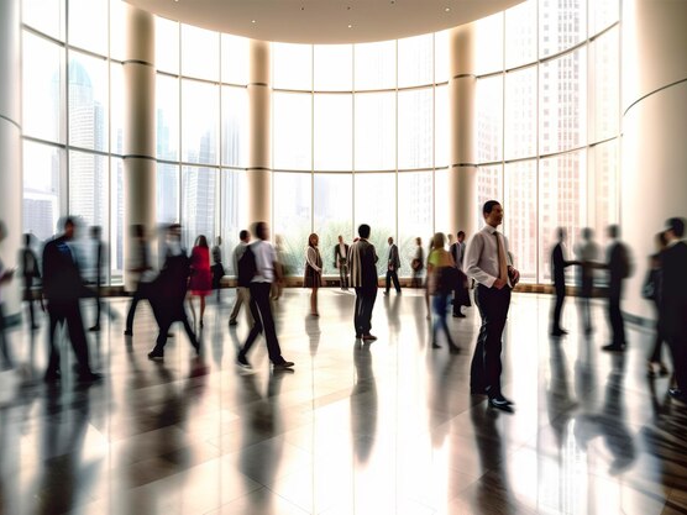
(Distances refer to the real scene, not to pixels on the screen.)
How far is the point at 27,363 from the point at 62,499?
4.38 metres

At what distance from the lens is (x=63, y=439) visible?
360 centimetres

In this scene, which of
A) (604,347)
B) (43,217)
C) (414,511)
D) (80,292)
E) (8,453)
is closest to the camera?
(414,511)

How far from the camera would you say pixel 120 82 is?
1573 centimetres

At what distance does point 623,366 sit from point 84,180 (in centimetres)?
1556

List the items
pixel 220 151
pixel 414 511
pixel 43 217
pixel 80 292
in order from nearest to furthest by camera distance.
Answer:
pixel 414 511
pixel 80 292
pixel 43 217
pixel 220 151

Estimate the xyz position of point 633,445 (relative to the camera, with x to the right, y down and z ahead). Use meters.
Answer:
(2.20, 1.43, 3.48)

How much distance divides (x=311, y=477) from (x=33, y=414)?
2.92m

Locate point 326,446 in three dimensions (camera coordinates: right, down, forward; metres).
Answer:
(-0.13, 1.42, 3.43)

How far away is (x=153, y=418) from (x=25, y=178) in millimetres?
12489

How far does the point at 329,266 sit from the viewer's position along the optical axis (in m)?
19.8

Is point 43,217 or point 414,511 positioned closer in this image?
point 414,511

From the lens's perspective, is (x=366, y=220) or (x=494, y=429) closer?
(x=494, y=429)

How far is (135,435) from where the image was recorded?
366 centimetres

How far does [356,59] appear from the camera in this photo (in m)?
19.9

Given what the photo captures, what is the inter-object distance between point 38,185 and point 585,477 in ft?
50.7

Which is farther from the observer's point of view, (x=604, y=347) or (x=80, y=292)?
(x=604, y=347)

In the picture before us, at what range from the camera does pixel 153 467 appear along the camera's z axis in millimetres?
3087

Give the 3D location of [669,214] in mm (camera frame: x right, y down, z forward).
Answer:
(5951, -790, 8385)

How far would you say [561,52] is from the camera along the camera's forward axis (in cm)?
1569

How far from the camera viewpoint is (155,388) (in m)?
4.98

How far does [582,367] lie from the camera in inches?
234

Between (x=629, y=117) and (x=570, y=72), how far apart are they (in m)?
6.77
